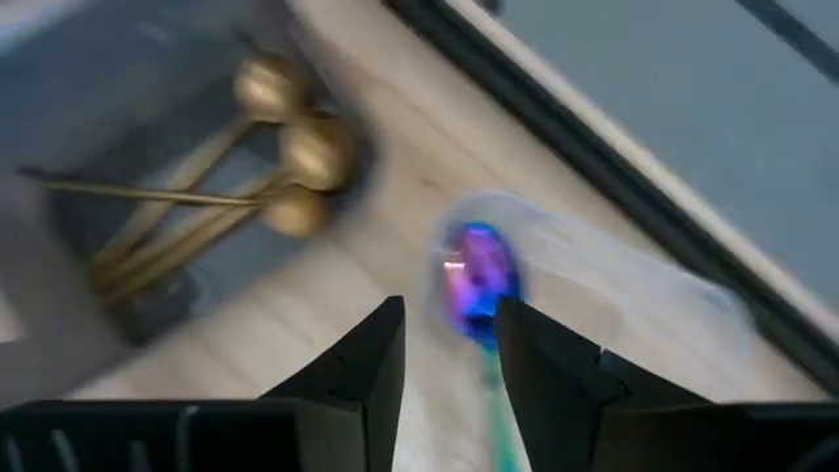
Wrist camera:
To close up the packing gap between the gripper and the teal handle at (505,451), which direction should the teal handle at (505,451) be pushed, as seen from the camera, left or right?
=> left
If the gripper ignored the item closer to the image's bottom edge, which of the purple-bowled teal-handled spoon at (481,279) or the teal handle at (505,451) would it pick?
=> the purple-bowled teal-handled spoon
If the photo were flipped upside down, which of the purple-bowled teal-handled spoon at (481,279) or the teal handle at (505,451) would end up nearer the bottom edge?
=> the purple-bowled teal-handled spoon
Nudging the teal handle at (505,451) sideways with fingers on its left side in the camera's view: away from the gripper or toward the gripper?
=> away from the gripper
